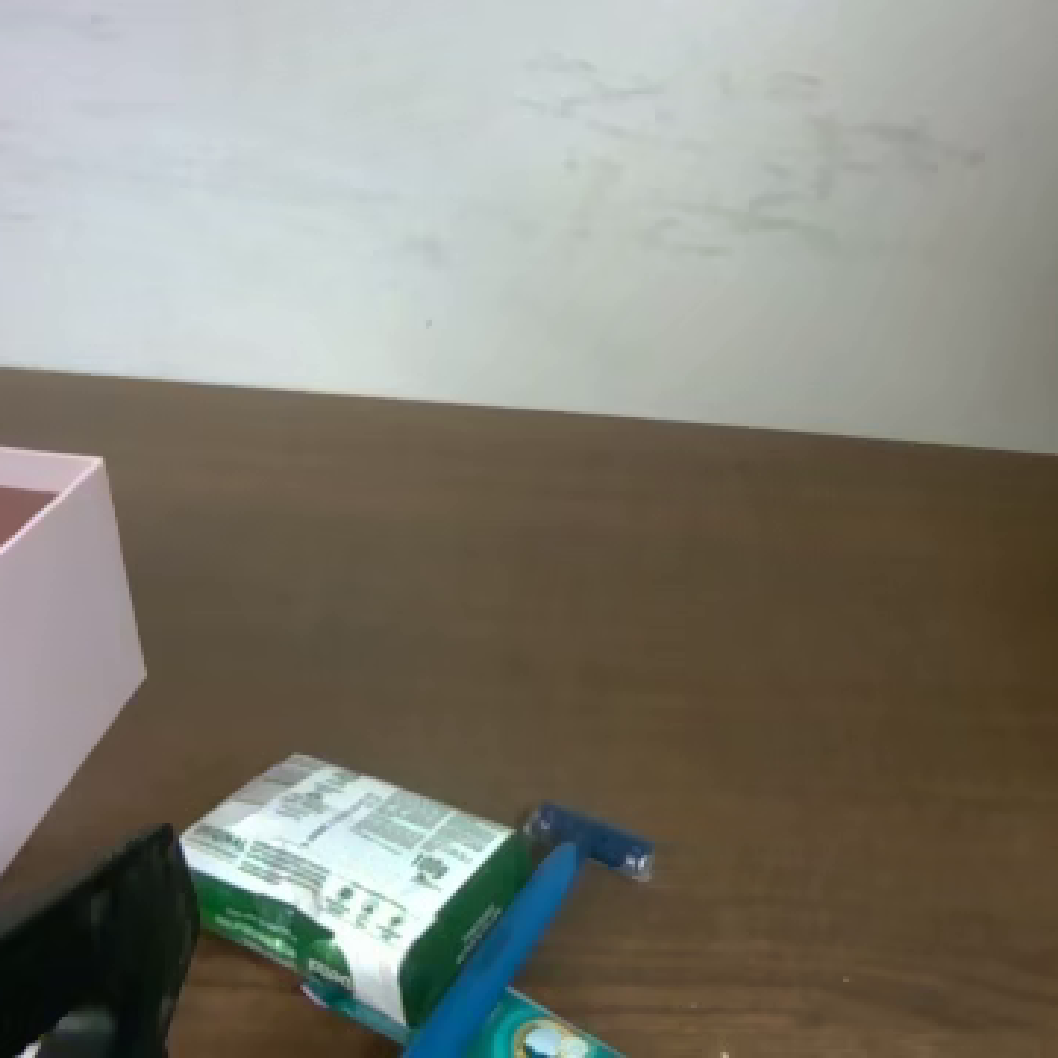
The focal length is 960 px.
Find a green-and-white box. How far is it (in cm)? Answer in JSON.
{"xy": [357, 880], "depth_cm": 24.8}
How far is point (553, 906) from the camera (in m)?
0.264
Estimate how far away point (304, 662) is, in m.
0.379
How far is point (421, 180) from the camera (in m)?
0.550
